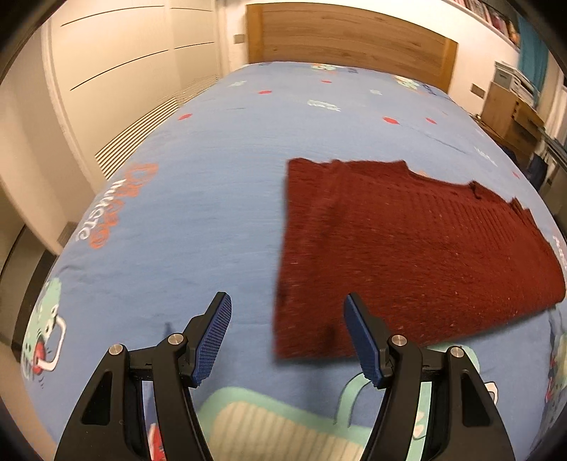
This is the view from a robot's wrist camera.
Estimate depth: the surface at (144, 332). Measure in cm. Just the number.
15.8
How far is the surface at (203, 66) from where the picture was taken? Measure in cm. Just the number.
105.2
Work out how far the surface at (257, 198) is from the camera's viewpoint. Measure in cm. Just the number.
26.9
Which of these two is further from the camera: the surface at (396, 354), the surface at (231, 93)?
surface at (231, 93)
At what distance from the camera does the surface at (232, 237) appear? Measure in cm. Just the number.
23.2
